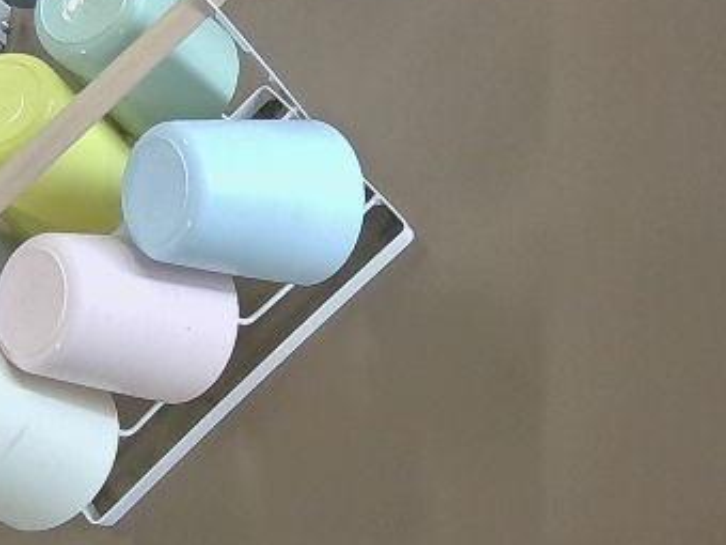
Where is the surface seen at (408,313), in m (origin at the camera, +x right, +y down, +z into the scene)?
(0.024, 0.021, 0.516)

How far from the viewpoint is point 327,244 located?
0.426m

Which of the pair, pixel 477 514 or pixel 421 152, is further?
pixel 421 152

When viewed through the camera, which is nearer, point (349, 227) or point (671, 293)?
point (349, 227)

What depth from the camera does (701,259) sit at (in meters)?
0.479

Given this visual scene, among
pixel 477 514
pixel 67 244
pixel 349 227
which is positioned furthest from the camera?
pixel 477 514

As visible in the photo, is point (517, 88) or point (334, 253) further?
point (517, 88)

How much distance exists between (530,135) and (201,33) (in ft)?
0.588

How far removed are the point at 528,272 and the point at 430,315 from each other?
5.4 cm

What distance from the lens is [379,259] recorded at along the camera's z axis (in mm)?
522

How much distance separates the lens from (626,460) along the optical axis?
18.15 inches

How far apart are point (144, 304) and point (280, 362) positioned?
135 mm

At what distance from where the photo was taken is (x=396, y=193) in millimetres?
538

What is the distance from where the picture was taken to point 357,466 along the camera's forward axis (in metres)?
0.498

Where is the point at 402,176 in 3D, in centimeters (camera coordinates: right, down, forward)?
(2.1, -5.2, 54.0)

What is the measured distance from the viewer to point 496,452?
1.575 feet

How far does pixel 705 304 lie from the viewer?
1.548 ft

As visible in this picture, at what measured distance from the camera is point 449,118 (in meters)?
0.542

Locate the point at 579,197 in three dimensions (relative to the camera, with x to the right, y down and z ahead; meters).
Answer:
(0.110, -0.038, 0.507)

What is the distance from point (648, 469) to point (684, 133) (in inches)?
6.57

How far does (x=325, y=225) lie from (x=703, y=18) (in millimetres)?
241

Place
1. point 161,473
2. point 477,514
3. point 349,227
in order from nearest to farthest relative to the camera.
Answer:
point 349,227
point 477,514
point 161,473

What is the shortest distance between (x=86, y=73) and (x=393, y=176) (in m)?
0.178
